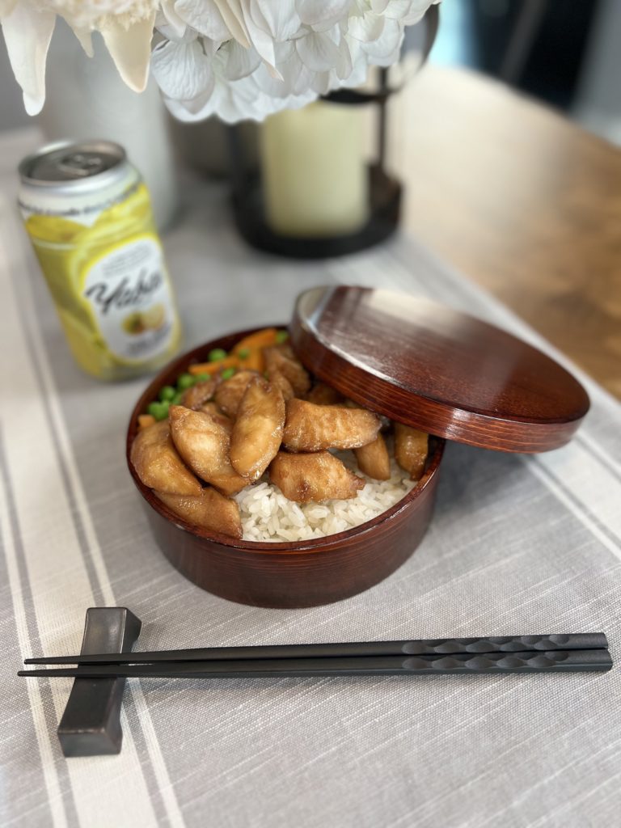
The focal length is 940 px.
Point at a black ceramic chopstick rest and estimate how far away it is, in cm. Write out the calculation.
Position in the image: (98, 693)
Edge pixels: (84, 754), (116, 607)
Size in the image = sqrt((116 - 84)^2 + (754 - 607)^2) = 150 px
Actual size ≈ 5.6 cm
Depth = focal length * actual size / size in the image = 940 * 5.6 / 150 = 35.1 cm
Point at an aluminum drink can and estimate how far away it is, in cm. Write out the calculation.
Position in the image: (101, 256)
Edge pixels: (61, 142), (139, 374)
Size in the image = sqrt((139 - 61)^2 + (374 - 142)^2) = 245 px
Actual size ≈ 11.9 cm
Depth = focal length * actual size / size in the image = 940 * 11.9 / 245 = 45.7 cm
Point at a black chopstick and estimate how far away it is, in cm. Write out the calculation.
Position in the image: (352, 665)
Edge pixels: (18, 674), (610, 661)
Size in the image = sqrt((610 - 18)^2 + (674 - 661)^2) = 592 px
Actual size ≈ 22.3 cm
Depth = focal length * actual size / size in the image = 940 * 22.3 / 592 = 35.4 cm
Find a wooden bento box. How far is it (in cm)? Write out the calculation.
Position in the image: (402, 389)
Edge pixels: (183, 572), (511, 336)
Size in the image = sqrt((511 - 183)^2 + (572 - 336)^2) = 404 px
Actual size ≈ 16.5 cm
Depth = focal length * actual size / size in the image = 940 * 16.5 / 404 = 38.4 cm
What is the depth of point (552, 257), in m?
0.584
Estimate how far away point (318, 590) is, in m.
0.382
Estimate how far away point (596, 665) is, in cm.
35.7
